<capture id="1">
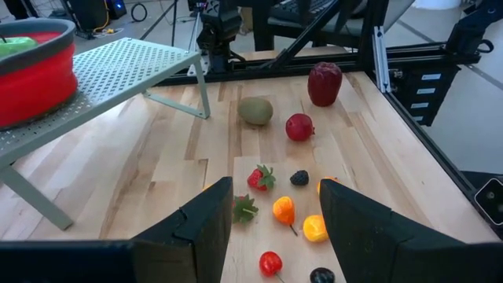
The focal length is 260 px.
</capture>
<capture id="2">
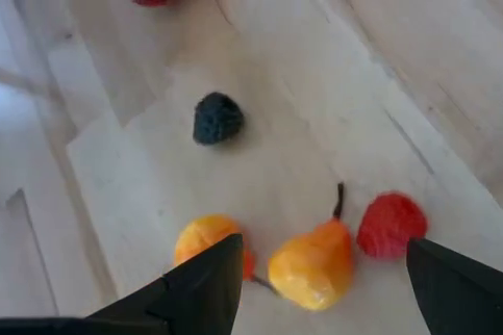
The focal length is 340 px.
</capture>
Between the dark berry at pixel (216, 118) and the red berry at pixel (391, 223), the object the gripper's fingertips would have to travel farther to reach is the dark berry.
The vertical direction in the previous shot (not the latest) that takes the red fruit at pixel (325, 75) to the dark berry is down.
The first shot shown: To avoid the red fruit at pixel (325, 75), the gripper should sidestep left.
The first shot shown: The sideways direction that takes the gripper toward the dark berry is right.
